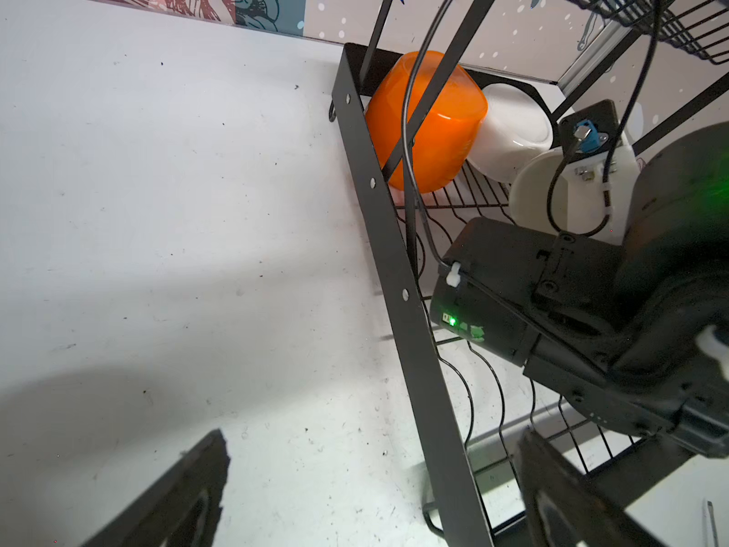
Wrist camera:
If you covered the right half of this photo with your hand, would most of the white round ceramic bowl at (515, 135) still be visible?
no

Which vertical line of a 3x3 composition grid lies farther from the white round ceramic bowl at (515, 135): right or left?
left

